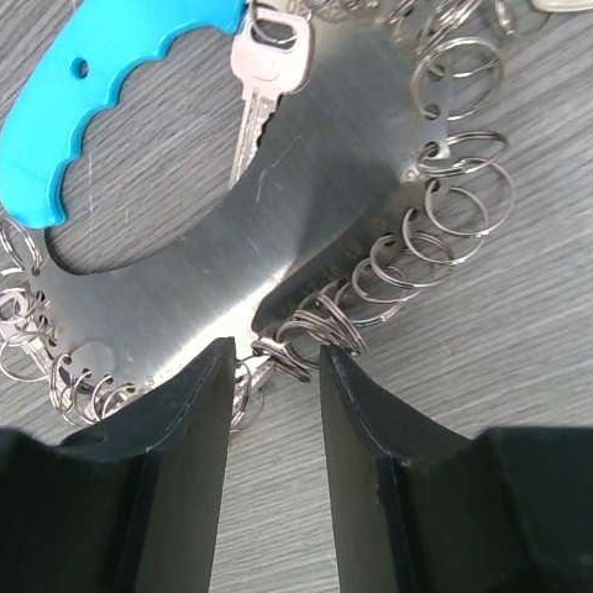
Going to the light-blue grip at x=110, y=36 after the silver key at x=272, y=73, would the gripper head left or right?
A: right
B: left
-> B
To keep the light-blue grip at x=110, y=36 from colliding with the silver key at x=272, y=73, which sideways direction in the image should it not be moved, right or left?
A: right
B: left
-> A
